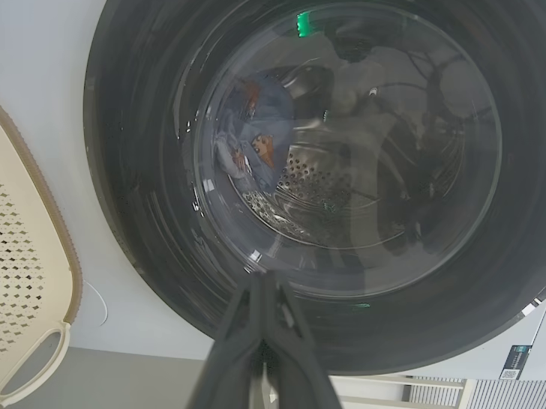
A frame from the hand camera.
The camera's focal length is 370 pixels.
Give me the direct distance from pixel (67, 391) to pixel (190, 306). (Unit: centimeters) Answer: Estimated: 34.9 centimeters.
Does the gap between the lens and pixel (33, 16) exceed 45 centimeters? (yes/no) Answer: no
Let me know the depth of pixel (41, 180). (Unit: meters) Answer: Maybe 0.385 meters.
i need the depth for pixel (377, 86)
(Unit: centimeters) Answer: Around 33.2 centimeters.
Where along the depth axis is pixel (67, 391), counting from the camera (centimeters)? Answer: Around 56.3 centimeters.
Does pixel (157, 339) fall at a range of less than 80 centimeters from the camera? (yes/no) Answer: yes
